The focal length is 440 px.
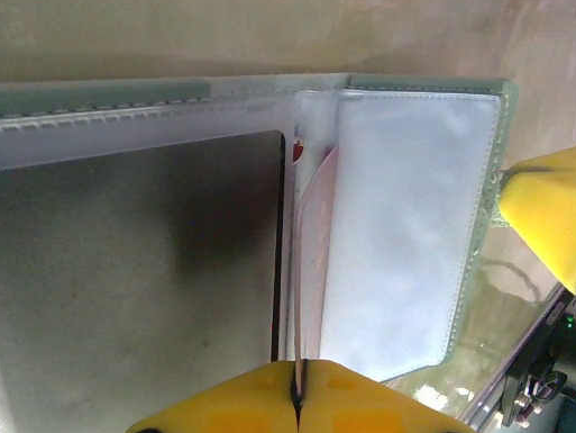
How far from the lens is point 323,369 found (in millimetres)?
84

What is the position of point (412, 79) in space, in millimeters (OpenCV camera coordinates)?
(35, -39, 124)

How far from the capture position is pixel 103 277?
79 mm

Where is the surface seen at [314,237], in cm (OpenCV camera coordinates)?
(0.7, 0.6, 11.5)

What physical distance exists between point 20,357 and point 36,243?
0.77 inches

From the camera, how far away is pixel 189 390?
10.2 cm

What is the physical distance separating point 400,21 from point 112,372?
11.1 cm

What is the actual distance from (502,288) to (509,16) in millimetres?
168

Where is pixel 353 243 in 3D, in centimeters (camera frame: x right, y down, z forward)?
(1.8, 0.8, 12.3)

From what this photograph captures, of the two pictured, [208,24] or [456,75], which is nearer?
[208,24]

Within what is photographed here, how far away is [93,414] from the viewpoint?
85 mm

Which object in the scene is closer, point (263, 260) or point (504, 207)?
point (263, 260)

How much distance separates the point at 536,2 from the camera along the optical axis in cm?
18.1

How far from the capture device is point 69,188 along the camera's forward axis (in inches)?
2.77

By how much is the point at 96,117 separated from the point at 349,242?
2.92 inches

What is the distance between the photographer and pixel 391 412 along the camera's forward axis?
6.9 cm

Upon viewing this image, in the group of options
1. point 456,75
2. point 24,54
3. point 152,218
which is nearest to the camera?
point 24,54

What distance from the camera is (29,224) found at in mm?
68

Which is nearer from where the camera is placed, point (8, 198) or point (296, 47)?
point (8, 198)

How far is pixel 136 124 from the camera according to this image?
75 mm

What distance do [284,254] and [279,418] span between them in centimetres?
5.0

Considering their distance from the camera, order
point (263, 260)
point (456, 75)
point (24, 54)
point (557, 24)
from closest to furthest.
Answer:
1. point (24, 54)
2. point (263, 260)
3. point (456, 75)
4. point (557, 24)

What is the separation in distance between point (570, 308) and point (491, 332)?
21.9 centimetres
